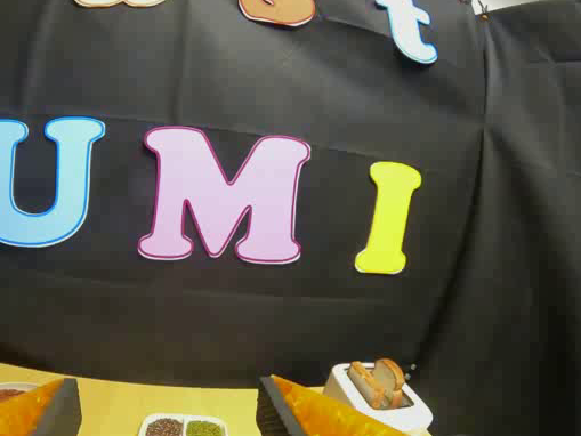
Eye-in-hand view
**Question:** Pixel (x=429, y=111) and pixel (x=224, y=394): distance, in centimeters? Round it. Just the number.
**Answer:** 90

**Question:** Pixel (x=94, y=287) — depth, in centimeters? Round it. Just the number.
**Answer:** 68

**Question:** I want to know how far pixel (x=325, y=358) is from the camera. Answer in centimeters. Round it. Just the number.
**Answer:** 86

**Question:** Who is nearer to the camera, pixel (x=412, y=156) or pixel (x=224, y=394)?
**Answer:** pixel (x=224, y=394)

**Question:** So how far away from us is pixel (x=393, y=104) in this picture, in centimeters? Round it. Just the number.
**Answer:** 84

